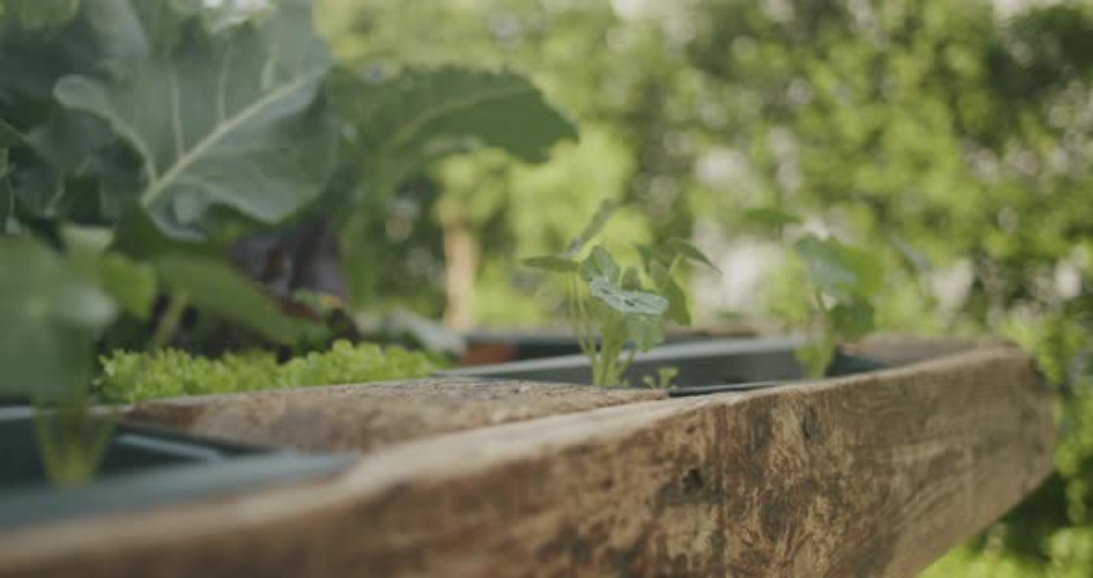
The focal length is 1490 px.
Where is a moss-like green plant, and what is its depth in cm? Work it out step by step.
Pixel: (252, 371)
Opposite edges: (97, 382), (438, 364)
Apparent span = √((438 − 97)² + (382 − 364)²) = 341 px
True span ≈ 22.3 cm
Distance from the camera = focal length × true span ÷ apparent span = 1490 × 22.3 ÷ 341 = 97.4 cm
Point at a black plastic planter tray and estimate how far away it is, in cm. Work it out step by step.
Pixel: (688, 364)
Opposite edges: (439, 375), (880, 364)
Apparent span = √((880 − 439)² + (375 − 364)²) = 441 px
True span ≈ 34.3 cm
Distance from the camera = focal length × true span ÷ apparent span = 1490 × 34.3 ÷ 441 = 115.9 cm
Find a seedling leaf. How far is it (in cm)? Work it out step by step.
Pixel: (627, 299)
Opposite edges: (590, 288), (665, 310)
Apparent span = √((665 − 590)² + (310 − 288)²) = 78 px
True span ≈ 4.5 cm
Distance from the camera = focal length × true span ÷ apparent span = 1490 × 4.5 ÷ 78 = 86.0 cm
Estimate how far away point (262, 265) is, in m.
1.32
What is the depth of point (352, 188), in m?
1.48
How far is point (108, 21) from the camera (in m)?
1.05
